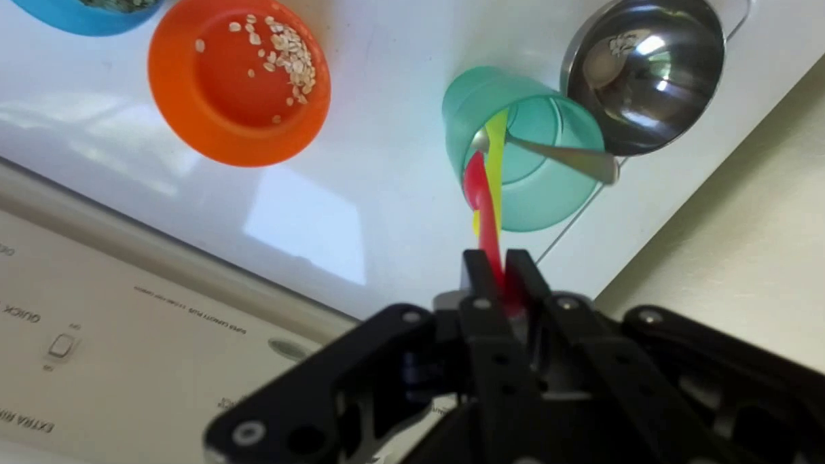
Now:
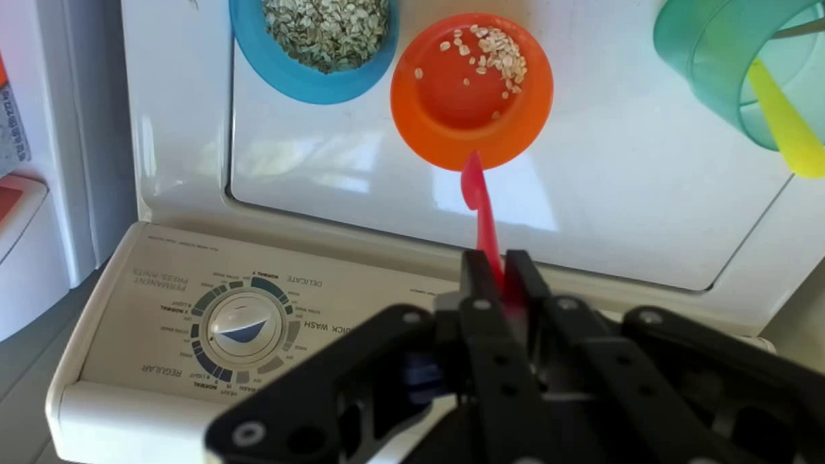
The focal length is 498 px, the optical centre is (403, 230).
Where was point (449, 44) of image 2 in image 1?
[240, 27]
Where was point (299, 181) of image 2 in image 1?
[27, 126]
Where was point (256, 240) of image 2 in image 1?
out of view
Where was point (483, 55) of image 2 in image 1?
[274, 52]
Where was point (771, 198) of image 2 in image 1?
hidden
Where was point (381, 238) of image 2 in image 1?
[122, 224]
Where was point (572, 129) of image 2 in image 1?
[352, 160]
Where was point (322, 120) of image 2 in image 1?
[75, 62]
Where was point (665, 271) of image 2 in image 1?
hidden
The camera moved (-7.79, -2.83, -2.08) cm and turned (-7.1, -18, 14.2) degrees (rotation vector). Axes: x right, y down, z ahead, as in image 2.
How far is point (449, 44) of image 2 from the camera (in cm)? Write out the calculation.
Same point in image 1: (240, 27)
Lens distortion: small
Without the rotation = (240, 27) rotated by (7.1, 18, -14.2) degrees = (345, -5)
Disparity in x = 345 − 449 = -104 px
Pixels from centre = 345 − 403 = -58 px
Depth = (focal length × move right − pixels from centre × move ahead) ÷ disparity = (498 × (-7.79) − (-58) × (-2.08)) ÷ (-104) = (-3879.42 − 120.64) ÷ (-104) = -4000.06 ÷ (-104) = 38.5 cm
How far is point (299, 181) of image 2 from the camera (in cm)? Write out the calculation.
Same point in image 1: (27, 126)
Lens distortion: small
Without the rotation = (27, 126) rotated by (7.1, 18, -14.2) degrees = (207, 148)
Disparity in x = 207 − 299 = -92 px
Pixels from centre = 207 − 403 = -196 px
Depth = (focal length × move right − pixels from centre × move ahead) ÷ disparity = (498 × (-7.79) − (-196) × (-2.08)) ÷ (-92) = (-3879.42 − 407.68) ÷ (-92) = -4287.1 ÷ (-92) = 46.6 cm
